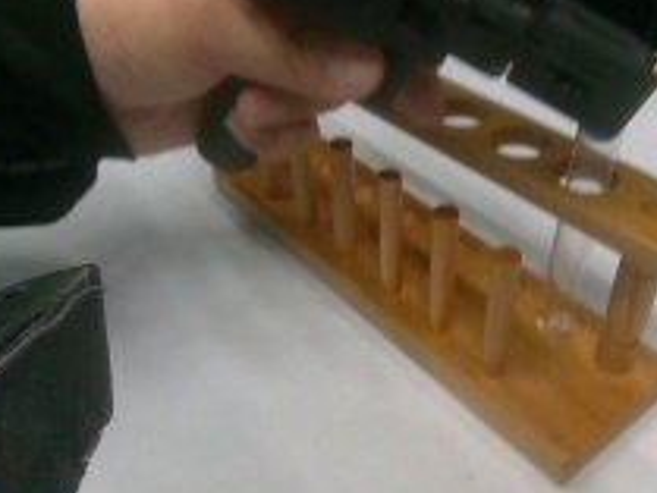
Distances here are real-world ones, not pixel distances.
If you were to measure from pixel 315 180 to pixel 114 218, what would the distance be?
11.3 centimetres

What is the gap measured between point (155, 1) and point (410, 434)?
17.2 cm

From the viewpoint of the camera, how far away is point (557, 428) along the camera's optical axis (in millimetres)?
233

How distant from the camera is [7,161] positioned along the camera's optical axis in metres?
0.248

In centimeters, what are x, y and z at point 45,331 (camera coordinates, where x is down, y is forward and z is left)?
(0.9, 7.5, 3.0)

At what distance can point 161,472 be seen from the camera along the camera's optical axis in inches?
9.71

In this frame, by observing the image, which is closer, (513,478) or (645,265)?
(645,265)

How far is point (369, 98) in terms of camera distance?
0.709ft

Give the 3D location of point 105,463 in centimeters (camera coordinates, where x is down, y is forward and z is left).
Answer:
(7.9, 25.1, 8.0)

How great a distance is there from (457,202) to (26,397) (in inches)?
12.44

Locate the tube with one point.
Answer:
[573,233]

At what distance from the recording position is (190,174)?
0.403 meters

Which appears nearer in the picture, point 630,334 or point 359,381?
point 630,334

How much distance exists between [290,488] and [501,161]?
137 mm

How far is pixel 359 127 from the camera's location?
0.436 meters

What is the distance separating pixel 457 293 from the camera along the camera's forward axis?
0.951 ft

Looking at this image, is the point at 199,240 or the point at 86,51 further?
the point at 199,240

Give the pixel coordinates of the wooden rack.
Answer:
[523,334]

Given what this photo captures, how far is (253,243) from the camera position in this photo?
35.0 centimetres
